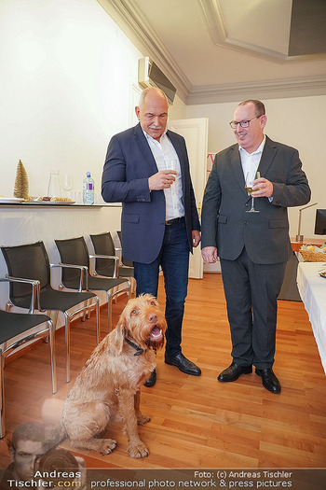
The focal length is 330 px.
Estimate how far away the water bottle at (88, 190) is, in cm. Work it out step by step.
Endpoints: (88, 171), (88, 204)
True span ≈ 28.0 cm
Span in the image = 204 - 171 = 33 px
Distance from the camera = focal length * true span / span in the image = 330 * 28.0 / 33 = 280.0 cm
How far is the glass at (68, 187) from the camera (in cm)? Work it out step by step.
Endpoints: (68, 172), (68, 198)
True span ≈ 20.0 cm
Span in the image = 198 - 172 = 26 px
Distance from the camera = focal length * true span / span in the image = 330 * 20.0 / 26 = 253.8 cm
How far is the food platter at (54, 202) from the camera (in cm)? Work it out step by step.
Endpoints: (28, 202), (74, 203)
True span ≈ 33.4 cm
Span in the image = sqrt((74 - 28)^2 + (203 - 202)^2) = 46 px
Distance from the camera = focal length * true span / span in the image = 330 * 33.4 / 46 = 239.6 cm
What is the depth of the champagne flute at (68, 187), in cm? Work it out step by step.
Endpoints: (68, 173), (68, 198)
True span ≈ 19.7 cm
Span in the image = 198 - 173 = 25 px
Distance from the camera = focal length * true span / span in the image = 330 * 19.7 / 25 = 260.0 cm
